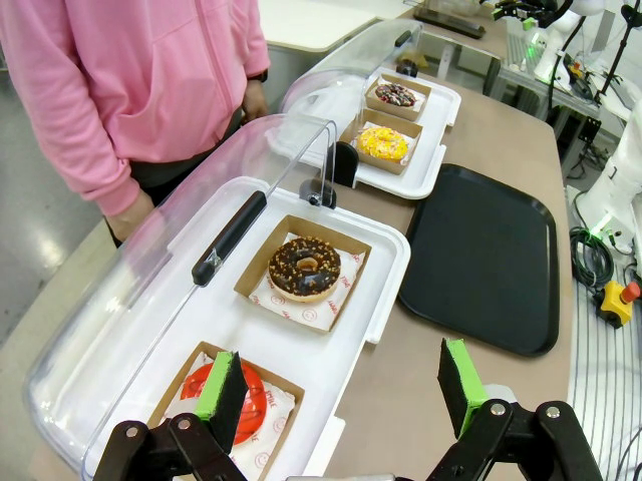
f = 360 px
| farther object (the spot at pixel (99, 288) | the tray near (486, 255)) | the tray near (486, 255) |
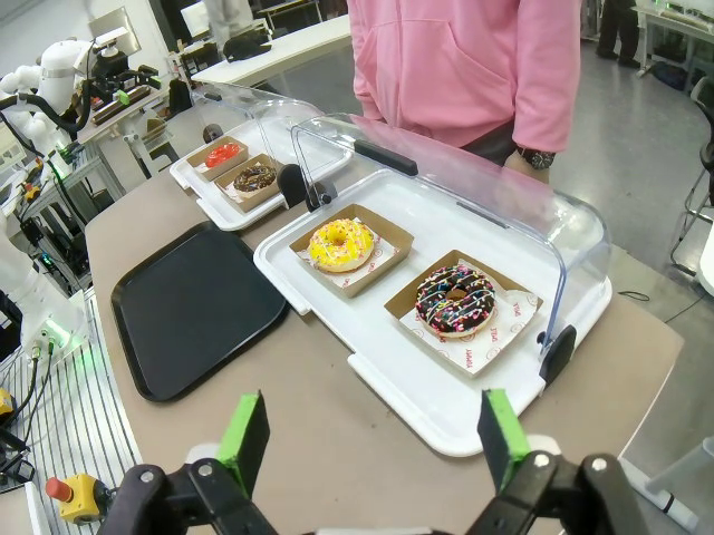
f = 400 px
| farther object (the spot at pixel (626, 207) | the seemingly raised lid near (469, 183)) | the spot at pixel (626, 207) |
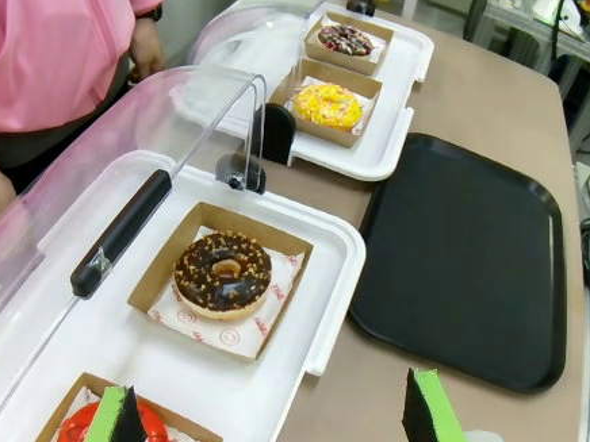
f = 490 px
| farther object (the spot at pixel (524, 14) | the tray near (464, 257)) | the spot at pixel (524, 14) |
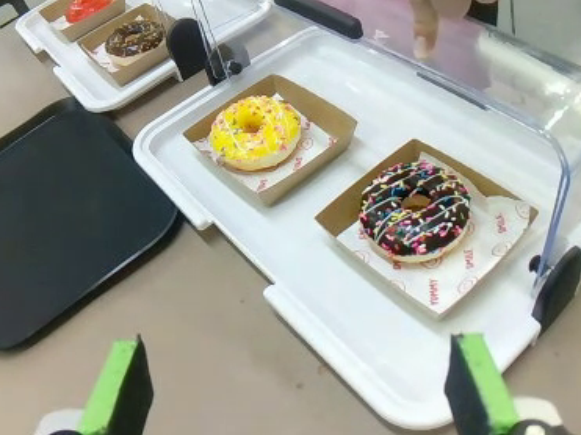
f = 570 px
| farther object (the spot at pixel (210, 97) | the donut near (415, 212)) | the spot at pixel (210, 97) |
